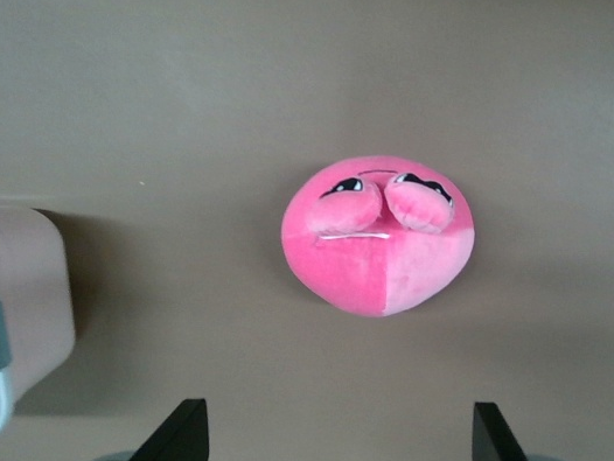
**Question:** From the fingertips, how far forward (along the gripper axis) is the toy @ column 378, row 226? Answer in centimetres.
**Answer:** 20.8

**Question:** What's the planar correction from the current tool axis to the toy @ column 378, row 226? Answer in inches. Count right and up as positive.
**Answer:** +0.6, +2.1

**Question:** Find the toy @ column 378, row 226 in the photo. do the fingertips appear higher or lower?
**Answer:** lower

